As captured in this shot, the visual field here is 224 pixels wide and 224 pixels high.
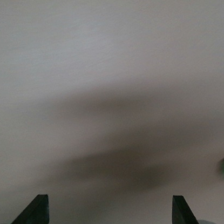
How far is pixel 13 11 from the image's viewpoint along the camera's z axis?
0.210 meters

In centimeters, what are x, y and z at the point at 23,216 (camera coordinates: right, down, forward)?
(-5.0, 6.0, 11.9)

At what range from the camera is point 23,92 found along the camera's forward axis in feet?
0.733

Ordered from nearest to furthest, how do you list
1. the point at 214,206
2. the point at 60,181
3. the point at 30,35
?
the point at 30,35
the point at 60,181
the point at 214,206

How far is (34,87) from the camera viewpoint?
22.3 centimetres

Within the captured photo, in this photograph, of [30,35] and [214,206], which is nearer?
[30,35]

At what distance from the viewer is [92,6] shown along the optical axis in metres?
0.214

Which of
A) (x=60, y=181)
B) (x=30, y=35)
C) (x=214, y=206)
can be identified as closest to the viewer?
(x=30, y=35)

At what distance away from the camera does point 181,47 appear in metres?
0.226

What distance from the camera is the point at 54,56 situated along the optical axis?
21.9cm

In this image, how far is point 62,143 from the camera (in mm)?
235

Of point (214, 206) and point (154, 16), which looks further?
point (214, 206)

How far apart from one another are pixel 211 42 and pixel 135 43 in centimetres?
8.6

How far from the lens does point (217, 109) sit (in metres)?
0.241

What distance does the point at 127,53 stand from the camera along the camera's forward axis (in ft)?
0.734

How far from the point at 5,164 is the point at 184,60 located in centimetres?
22.9

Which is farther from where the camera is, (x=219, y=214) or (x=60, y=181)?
(x=219, y=214)

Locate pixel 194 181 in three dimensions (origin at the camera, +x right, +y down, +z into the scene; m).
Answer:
(0.104, 0.088, 0.254)

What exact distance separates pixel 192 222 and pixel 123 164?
0.137 metres

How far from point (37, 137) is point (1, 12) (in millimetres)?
128

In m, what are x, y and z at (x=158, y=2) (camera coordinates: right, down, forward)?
(0.048, -0.113, 0.217)

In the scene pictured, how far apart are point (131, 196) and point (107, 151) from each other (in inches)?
2.60

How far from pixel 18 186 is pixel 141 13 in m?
0.232
